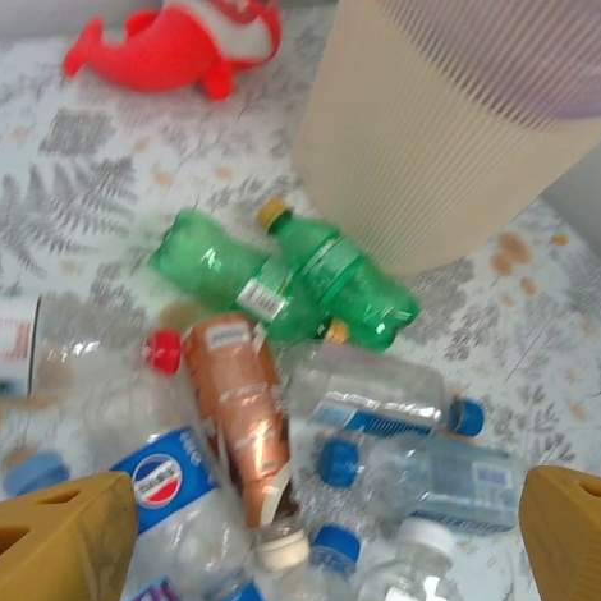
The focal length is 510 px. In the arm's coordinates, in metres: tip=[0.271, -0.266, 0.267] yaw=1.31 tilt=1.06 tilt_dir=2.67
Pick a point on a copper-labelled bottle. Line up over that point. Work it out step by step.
Copper-labelled bottle: at (242, 409)
Spot straight below the gripper: (185, 584)
Gap right in the image ≈ 0.021 m
Gap up in the image ≈ 0.098 m
Image right, in the arm's axes = (cos(yaw), sin(yaw)) = (cos(1.31), sin(1.31)) = (0.258, 0.966)
Image up, in the arm's axes = (-sin(yaw), cos(yaw)) = (-0.966, 0.258)
Move = gap right * image right + gap up * image up = 0.021 * (0.258, 0.966) + 0.098 * (-0.966, 0.258) = (-0.089, 0.046) m
Target = tip + move = (0.271, -0.266) + (-0.089, 0.046) = (0.182, -0.220) m
Length of the move = sqrt((-0.089)^2 + 0.046^2) = 0.100 m
Already lined up (within 0.02 m)? 0.100 >= 0.02, so no
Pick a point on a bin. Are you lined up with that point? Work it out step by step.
Bin: at (426, 166)
Spot straight below the gripper: (185, 584)
Gap right in the image ≈ 0.133 m
Gap up in the image ≈ 0.279 m
Image right, in the arm's axes = (cos(yaw), sin(yaw)) = (cos(1.31), sin(1.31)) = (0.258, 0.966)
Image up, in the arm's axes = (-sin(yaw), cos(yaw)) = (-0.966, 0.258)
Move = gap right * image right + gap up * image up = 0.133 * (0.258, 0.966) + 0.279 * (-0.966, 0.258) = (-0.235, 0.200) m
Target = tip + move = (0.271, -0.266) + (-0.235, 0.200) = (0.036, -0.066) m
Length of the move = sqrt((-0.235)^2 + 0.200^2) = 0.309 m
Lined up (within 0.02 m)? 0.309 >= 0.02, so no
